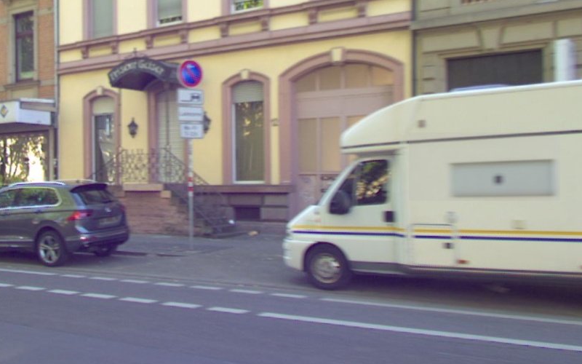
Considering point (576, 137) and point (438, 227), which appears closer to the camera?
point (576, 137)

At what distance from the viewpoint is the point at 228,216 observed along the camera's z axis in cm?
1882

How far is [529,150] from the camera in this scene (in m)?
9.79

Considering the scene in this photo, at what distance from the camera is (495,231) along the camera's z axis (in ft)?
32.7

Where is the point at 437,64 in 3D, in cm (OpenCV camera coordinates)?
(302, -245, 1666)

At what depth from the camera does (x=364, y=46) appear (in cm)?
1742

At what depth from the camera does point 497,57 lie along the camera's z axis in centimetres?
1650

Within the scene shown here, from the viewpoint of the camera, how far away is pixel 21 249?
13.9 meters

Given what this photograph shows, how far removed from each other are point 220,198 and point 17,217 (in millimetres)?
6198

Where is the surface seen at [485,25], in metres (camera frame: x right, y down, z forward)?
(3.84, -3.11, 16.12)

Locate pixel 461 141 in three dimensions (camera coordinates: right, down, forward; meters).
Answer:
(2.09, -0.51, 10.02)

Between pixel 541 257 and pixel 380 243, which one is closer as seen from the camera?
pixel 541 257

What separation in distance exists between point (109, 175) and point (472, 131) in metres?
11.7

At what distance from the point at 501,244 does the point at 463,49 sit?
7.39 m

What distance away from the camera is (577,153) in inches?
374

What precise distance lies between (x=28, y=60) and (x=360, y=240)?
1788 cm

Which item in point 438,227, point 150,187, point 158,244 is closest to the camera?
point 438,227

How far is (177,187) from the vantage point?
19.0 m

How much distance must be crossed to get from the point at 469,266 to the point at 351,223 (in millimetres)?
1682

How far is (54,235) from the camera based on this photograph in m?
13.6

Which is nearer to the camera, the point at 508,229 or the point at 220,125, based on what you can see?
the point at 508,229

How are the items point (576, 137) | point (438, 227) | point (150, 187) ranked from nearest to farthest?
point (576, 137)
point (438, 227)
point (150, 187)

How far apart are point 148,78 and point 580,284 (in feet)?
43.2
